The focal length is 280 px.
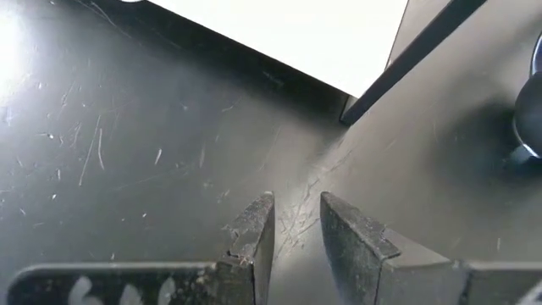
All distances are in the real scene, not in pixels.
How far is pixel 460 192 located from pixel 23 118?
1.083ft

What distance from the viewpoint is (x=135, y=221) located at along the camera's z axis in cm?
17.6

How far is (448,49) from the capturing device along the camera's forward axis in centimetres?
27.3

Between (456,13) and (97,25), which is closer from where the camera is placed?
(456,13)

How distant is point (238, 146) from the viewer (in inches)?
7.99

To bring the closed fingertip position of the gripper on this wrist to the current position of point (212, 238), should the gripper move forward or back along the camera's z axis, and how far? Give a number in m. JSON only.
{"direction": "forward", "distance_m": 0.070}

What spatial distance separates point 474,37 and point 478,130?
0.111 meters

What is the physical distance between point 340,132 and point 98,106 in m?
0.182

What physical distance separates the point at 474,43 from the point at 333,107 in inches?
7.32

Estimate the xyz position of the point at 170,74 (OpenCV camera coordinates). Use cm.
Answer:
(-8.0, -6.2, 21.3)

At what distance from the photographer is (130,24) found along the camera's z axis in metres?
0.221

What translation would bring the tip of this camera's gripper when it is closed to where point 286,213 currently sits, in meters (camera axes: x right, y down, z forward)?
(-0.001, 0.022, 0.084)

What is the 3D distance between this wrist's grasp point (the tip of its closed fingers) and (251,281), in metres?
0.055

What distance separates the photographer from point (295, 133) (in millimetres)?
214

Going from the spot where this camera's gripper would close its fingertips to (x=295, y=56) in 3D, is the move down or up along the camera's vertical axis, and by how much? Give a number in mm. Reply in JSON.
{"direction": "up", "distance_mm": 86}

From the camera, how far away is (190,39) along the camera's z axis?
0.225 metres

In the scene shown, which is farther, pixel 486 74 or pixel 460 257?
pixel 486 74

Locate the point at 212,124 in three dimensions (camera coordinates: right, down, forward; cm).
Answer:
(-4.6, -2.3, 20.5)

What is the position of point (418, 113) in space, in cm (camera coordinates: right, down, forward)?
(12.8, -3.7, 24.1)

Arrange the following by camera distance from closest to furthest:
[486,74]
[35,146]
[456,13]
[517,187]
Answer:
[456,13] < [35,146] < [517,187] < [486,74]

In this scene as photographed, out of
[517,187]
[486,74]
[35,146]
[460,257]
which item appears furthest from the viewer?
[486,74]

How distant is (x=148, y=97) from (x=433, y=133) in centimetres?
23.5

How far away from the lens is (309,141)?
214mm

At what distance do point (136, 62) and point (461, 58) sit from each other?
301 millimetres

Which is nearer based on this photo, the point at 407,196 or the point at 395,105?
the point at 407,196

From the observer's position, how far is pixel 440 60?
0.266 meters

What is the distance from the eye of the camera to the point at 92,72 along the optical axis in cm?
20.3
